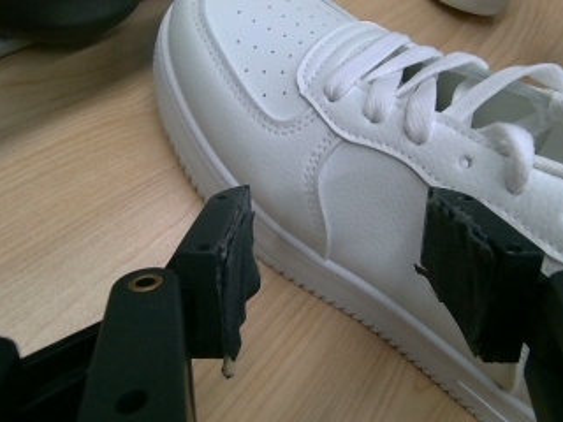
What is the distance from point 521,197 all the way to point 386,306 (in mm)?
63

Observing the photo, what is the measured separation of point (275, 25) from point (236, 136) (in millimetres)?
47

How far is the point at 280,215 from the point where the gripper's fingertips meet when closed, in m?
0.039

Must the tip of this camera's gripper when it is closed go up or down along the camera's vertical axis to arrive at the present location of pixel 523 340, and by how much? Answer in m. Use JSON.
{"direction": "down", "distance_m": 0.024}

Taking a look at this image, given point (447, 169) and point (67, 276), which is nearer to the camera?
point (447, 169)

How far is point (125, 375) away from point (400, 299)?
0.354 ft

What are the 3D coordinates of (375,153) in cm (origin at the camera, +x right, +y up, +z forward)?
(3.2, 1.9, 12.7)

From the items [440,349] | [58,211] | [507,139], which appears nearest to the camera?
[507,139]

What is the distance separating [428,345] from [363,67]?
10.7 cm

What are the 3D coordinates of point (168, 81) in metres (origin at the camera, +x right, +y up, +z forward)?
(-0.047, 0.054, 0.162)

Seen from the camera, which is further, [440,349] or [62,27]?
[62,27]

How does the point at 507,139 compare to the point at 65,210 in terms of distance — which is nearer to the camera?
the point at 507,139

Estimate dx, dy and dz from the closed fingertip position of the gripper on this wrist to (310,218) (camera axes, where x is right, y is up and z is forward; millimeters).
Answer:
(-5, -1, 30)

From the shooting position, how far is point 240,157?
14.6 centimetres

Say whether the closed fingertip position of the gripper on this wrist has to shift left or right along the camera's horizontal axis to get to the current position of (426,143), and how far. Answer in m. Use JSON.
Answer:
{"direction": "right", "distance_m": 0.031}

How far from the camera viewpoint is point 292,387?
15.3 cm

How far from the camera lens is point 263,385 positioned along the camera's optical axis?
0.493ft

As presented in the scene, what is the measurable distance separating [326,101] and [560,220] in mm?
80

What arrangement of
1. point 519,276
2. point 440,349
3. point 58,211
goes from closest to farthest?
1. point 519,276
2. point 440,349
3. point 58,211

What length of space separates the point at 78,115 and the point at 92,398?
15.9 centimetres

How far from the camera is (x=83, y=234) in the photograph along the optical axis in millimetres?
156

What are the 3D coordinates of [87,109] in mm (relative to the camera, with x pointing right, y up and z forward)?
(-89, 46, 179)

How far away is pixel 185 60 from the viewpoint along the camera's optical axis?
15.3 centimetres

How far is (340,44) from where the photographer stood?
0.143m

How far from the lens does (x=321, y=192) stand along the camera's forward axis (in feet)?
0.447

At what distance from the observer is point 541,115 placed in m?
0.126

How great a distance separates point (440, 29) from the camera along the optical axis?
28.3 centimetres
